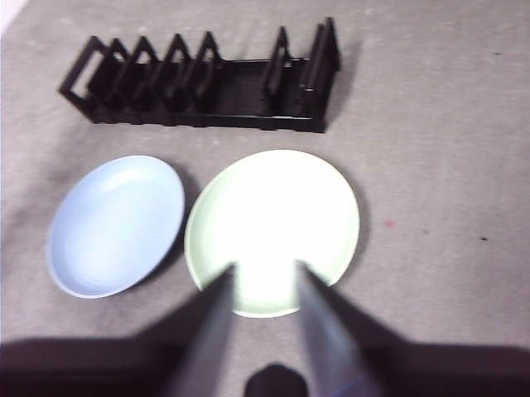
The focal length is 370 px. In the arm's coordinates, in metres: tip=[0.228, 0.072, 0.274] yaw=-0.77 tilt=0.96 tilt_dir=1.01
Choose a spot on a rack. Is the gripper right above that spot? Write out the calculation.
Rack: at (280, 91)
Where the gripper would land: (346, 370)
Error right in the picture ≈ -0.054 m
Error up in the picture ≈ 0.353 m
Picture right, in the arm's axes = (cos(yaw), sin(yaw)) = (cos(-0.77), sin(-0.77)) = (0.718, -0.696)
Picture up, in the arm's axes = (-sin(yaw), cos(yaw)) = (0.696, 0.718)
Move = error right × picture right + error up × picture up = -0.054 × (0.718, -0.696) + 0.353 × (0.696, 0.718) = (0.207, 0.291) m
Goal = tip + move = (0.228, 0.072) + (0.207, 0.291) = (0.435, 0.363) m
Distance to move = √(0.207² + 0.291²) = 0.357 m
Lined up (within 0.02 m)? 0.357 ≥ 0.02, so no
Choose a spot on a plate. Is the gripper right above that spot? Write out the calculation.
Plate: at (114, 227)
Where the gripper would land: (346, 370)
Error right in the picture ≈ -0.293 m
Error up in the picture ≈ 0.185 m
Picture right, in the arm's axes = (cos(yaw), sin(yaw)) = (cos(-0.77), sin(-0.77)) = (0.718, -0.696)
Picture up, in the arm's axes = (-sin(yaw), cos(yaw)) = (0.696, 0.718)
Move = error right × picture right + error up × picture up = -0.293 × (0.718, -0.696) + 0.185 × (0.696, 0.718) = (-0.082, 0.337) m
Goal = tip + move = (0.228, 0.072) + (-0.082, 0.337) = (0.146, 0.409) m
Distance to move = √((-0.082)² + 0.337²) = 0.347 m
Lined up (within 0.02 m)? 0.347 ≥ 0.02, so no
